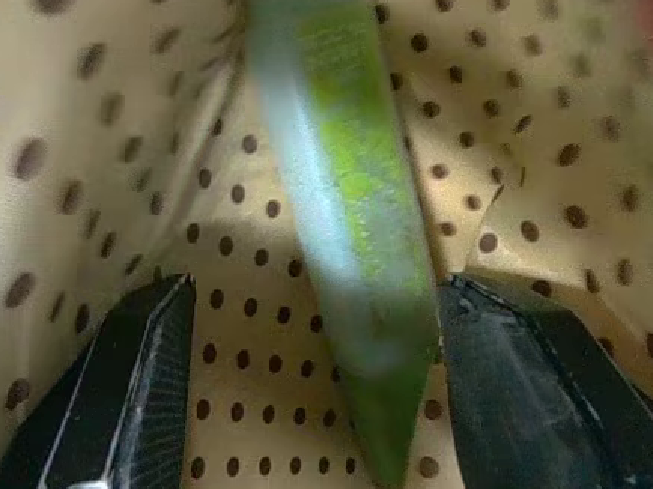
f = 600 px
the depth at the green marker located at (x=336, y=208)? Tell me briefly.

Somewhere near 4.1 inches.

How far does the spot at pixel (x=199, y=211) lie from the point of view of this shot? Tell me briefly.

4.3 inches from the camera.

Is the separation between the spot at pixel (x=75, y=321) and the camera under 7 inches?

Yes

Figure out whether the spot at pixel (x=575, y=413) or the spot at pixel (x=322, y=163) is nearer the camera. Tell me briefly.

The spot at pixel (x=575, y=413) is the nearer one.

I'd like the distance from the camera to the spot at pixel (x=78, y=361). Tell me briefly.

That's 2.7 inches.

In this picture, how far from the camera is the spot at pixel (x=66, y=397)? Tell me briefly.

Its depth is about 2.6 inches.

Need depth of the spot at pixel (x=85, y=239) from the camera. Tell me briefly.

2.8 inches from the camera.

